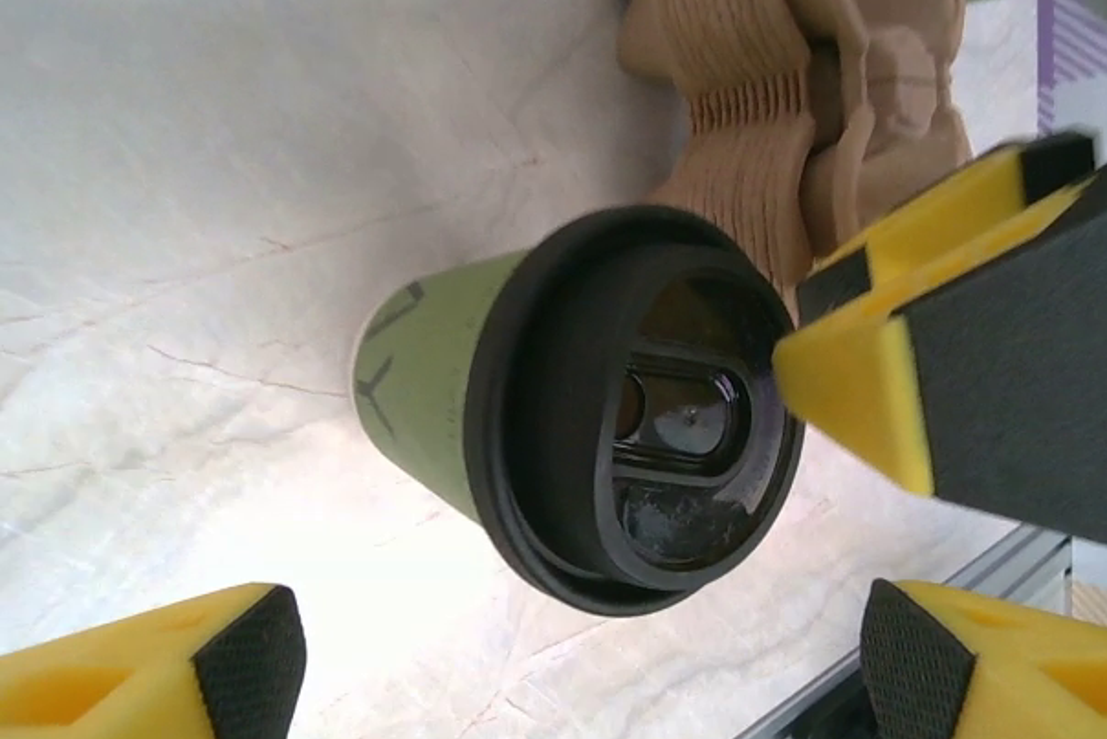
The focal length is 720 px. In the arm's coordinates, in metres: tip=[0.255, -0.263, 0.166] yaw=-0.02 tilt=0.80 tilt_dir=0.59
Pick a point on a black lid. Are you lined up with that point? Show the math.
Black lid: at (633, 441)
Going straight down, the gripper lands at: (247, 459)
Error right in the image ≈ 0.037 m
Error up in the image ≈ 0.016 m
Image right, in the arm's axes = (cos(yaw), sin(yaw)) = (cos(-0.02), sin(-0.02)) = (1.000, -0.020)
Image up, in the arm's axes = (-sin(yaw), cos(yaw)) = (0.020, 1.000)
Move = error right · image right + error up · image up = 0.037 · (1.000, -0.020) + 0.016 · (0.020, 1.000) = (0.037, 0.015) m
Goal = tip + move = (0.255, -0.263) + (0.037, 0.015) = (0.292, -0.248) m
Length of the move = √(0.037² + 0.015²) = 0.040 m
Lined up (within 0.02 m)? 0.040 ≥ 0.02, so no
